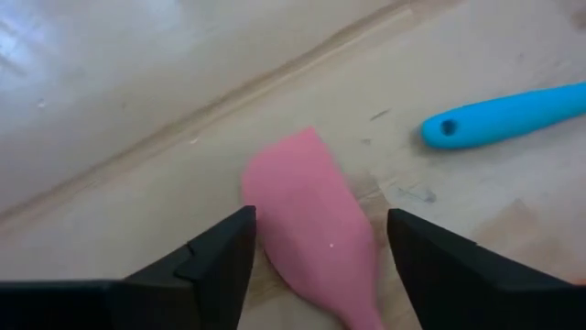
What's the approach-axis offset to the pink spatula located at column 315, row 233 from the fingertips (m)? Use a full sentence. Measured along the approach axis, the fingertips are short of the pink spatula located at column 315, row 233 by 0.006 m.
